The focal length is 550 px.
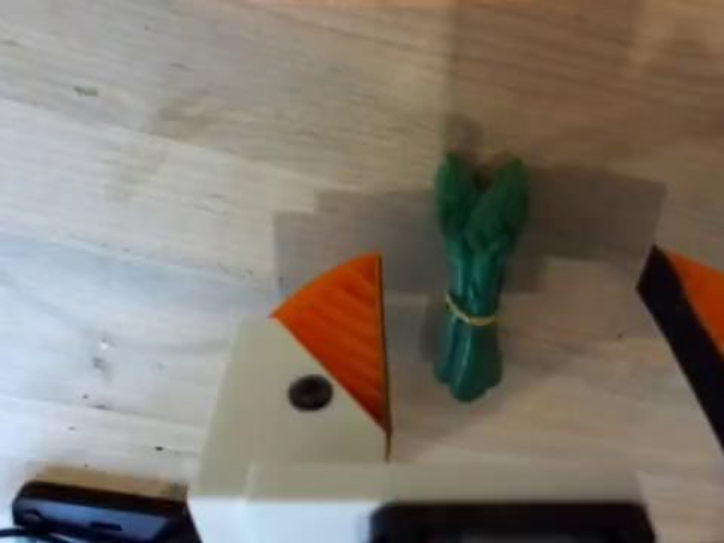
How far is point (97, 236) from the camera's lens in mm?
212

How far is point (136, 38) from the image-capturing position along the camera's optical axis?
181 mm

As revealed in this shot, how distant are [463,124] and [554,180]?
0.04 m

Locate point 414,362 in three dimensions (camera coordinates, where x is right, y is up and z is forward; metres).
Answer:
(0.023, -0.040, 0.239)

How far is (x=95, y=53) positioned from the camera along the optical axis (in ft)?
0.60

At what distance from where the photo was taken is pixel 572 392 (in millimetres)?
246

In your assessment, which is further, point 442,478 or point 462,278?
point 462,278

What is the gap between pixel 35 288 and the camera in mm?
223

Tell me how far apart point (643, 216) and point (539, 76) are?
7.0 cm

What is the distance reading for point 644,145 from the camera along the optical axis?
0.19 meters

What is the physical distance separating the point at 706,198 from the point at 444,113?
10.6 cm

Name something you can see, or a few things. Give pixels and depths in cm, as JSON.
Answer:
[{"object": "vegetable", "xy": [474, 279], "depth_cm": 20.0}]

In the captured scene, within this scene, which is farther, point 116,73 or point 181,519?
point 181,519

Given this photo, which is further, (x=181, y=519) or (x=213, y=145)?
(x=181, y=519)

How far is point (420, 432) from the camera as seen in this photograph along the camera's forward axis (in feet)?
0.85

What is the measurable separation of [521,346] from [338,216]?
3.85 inches

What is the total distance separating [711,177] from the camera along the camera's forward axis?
19.9 centimetres

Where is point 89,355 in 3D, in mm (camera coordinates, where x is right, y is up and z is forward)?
(-116, -36, 239)
